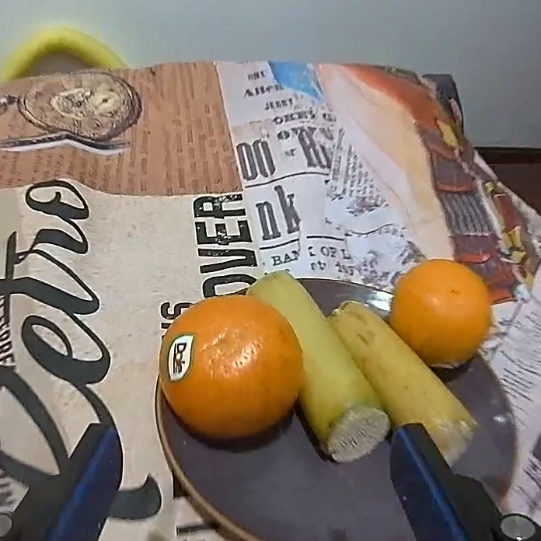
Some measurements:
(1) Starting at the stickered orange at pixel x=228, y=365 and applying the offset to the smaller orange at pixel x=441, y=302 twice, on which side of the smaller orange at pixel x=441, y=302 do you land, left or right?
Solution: right
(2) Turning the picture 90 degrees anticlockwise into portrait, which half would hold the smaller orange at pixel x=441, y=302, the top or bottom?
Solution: top
